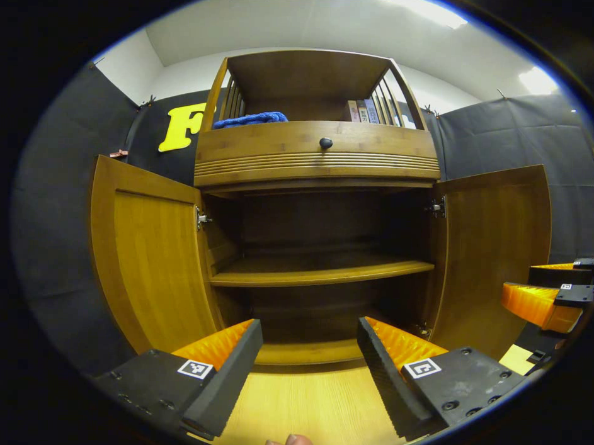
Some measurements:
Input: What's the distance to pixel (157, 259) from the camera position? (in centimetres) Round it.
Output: 23 cm.
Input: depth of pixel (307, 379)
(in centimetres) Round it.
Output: 40 cm.
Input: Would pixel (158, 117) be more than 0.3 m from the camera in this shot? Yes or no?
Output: Yes.
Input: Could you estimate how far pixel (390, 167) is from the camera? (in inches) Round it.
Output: 15 in.
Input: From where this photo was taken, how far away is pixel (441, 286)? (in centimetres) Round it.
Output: 35 cm.
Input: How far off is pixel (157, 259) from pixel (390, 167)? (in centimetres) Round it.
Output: 46 cm.
